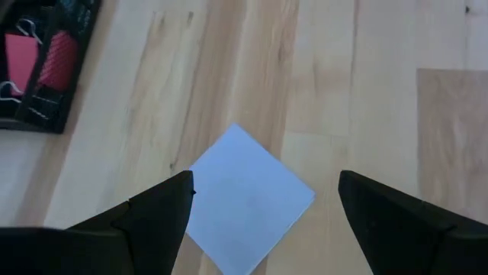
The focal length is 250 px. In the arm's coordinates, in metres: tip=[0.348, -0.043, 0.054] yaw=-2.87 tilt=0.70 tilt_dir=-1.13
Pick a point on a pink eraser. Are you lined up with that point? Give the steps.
Pink eraser: pixel (20, 45)
Spot straight below the gripper: (273, 197)
Error right in the image: about -0.202 m
Error up in the image: about 0.123 m
Image right, in the arm's axes = (cos(yaw), sin(yaw)) = (cos(-2.87), sin(-2.87)) = (-0.963, -0.268)
Image up, in the arm's axes = (-sin(yaw), cos(yaw)) = (0.268, -0.963)
Move = error right * image right + error up * image up = -0.202 * (-0.963, -0.268) + 0.123 * (0.268, -0.963) = (0.227, -0.064) m
New position = tip + move = (0.348, -0.043) + (0.227, -0.064) = (0.575, -0.107) m
Length of the move = sqrt(0.227^2 + (-0.064)^2) = 0.236 m
Lined up (within 0.02 m)? 0.236 >= 0.02, so no
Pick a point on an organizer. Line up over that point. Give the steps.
Organizer: pixel (34, 101)
Spot straight below the gripper: (273, 197)
Error right in the image: about -0.181 m
Error up in the image: about 0.072 m
Image right, in the arm's axes = (cos(yaw), sin(yaw)) = (cos(-2.87), sin(-2.87)) = (-0.963, -0.268)
Image up, in the arm's axes = (-sin(yaw), cos(yaw)) = (0.268, -0.963)
Move = error right * image right + error up * image up = -0.181 * (-0.963, -0.268) + 0.072 * (0.268, -0.963) = (0.194, -0.021) m
New position = tip + move = (0.348, -0.043) + (0.194, -0.021) = (0.542, -0.064) m
Length of the move = sqrt(0.194^2 + (-0.021)^2) = 0.195 m
Lined up to begin with (within 0.02 m)? 0.195 >= 0.02, so no
